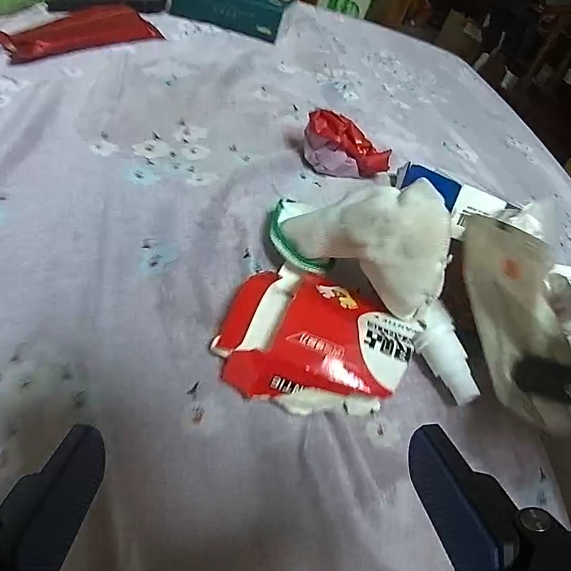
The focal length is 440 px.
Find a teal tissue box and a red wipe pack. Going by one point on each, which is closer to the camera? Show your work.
Teal tissue box: pixel (225, 5), depth ≈ 43.1 cm
Red wipe pack: pixel (318, 350), depth ≈ 19.3 cm
Comparison: 19.3 < 43.1
Closer to the camera: red wipe pack
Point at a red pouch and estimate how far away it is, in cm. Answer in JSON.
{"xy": [76, 33], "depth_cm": 35.1}
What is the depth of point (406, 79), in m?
0.509
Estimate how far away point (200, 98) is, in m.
0.343
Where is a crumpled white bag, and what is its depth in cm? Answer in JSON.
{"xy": [382, 243], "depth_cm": 19.4}
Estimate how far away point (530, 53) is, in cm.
243.2
